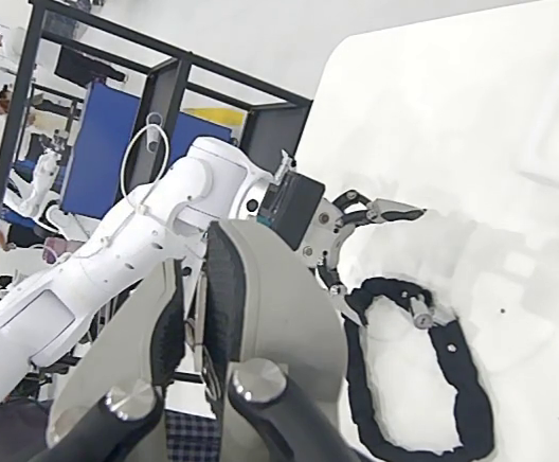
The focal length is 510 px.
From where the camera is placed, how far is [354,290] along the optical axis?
0.66 meters

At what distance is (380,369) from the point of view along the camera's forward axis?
24.27 inches

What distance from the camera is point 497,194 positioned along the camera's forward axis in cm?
54.6

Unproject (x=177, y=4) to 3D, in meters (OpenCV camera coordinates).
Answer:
(-1.056, -2.269, 5.169)

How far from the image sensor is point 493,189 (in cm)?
54.9

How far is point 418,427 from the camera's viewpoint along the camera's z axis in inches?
21.60

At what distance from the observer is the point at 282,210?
473 millimetres

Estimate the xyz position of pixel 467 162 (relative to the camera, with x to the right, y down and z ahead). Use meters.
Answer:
(0.204, -0.072, 0.589)

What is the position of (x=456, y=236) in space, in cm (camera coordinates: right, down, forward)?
(19.0, 1.0, 57.6)

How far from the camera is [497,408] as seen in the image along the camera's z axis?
1.582ft

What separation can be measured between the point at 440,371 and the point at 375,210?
0.599ft

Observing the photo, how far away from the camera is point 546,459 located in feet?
1.42

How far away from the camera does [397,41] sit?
2.480ft

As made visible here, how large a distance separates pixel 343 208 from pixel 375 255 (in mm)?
150
